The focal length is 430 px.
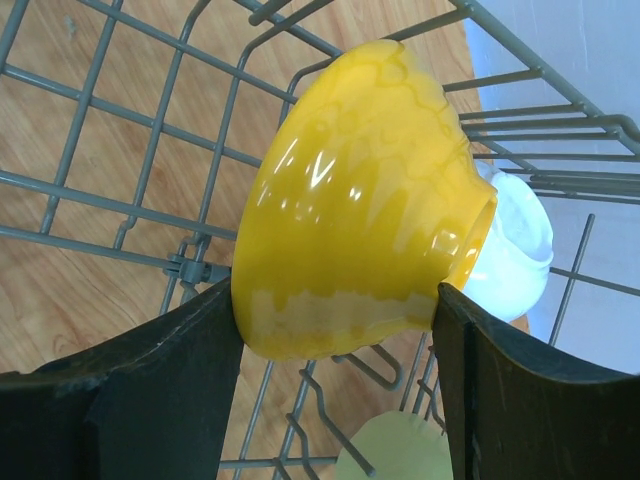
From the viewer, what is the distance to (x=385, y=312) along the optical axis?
5.17 inches

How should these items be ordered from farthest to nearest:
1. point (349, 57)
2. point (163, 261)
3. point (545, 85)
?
point (545, 85)
point (163, 261)
point (349, 57)

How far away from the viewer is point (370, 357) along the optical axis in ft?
1.098

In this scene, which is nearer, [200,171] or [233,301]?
[233,301]

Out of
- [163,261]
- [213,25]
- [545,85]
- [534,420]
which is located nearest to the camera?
[534,420]

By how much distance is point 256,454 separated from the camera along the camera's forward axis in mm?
297

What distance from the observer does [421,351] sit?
34.6 centimetres

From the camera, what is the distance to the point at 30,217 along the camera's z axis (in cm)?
22.1

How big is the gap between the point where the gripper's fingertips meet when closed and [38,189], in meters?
0.107

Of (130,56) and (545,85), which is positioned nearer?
(130,56)

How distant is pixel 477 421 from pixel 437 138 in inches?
3.10

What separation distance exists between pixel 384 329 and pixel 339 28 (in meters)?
0.224

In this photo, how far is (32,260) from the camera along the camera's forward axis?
22.5cm

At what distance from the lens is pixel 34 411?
55mm

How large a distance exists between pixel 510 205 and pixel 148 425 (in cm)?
21.2

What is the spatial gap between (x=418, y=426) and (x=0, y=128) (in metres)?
0.285

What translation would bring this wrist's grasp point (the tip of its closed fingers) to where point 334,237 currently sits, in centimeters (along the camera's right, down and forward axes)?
(-0.3, -1.8, -3.3)

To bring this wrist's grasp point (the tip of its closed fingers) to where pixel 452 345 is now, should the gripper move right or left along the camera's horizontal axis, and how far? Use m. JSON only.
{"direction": "right", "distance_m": 0.028}

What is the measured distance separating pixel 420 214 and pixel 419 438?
0.197 metres

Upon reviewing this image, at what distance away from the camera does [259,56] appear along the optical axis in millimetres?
261

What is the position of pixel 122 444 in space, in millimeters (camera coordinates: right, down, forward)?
(-33, 34, 74)

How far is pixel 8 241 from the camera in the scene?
0.218 m

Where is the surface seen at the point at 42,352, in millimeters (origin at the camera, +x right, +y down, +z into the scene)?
(-143, 58, 233)

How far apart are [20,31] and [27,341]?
0.490 feet

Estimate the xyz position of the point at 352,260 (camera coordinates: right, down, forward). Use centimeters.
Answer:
(0.9, 0.6, 12.0)

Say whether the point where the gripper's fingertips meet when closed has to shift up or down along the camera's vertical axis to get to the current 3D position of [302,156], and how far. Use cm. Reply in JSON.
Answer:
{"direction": "up", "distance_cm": 3.8}

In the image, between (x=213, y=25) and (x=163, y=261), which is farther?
(x=213, y=25)
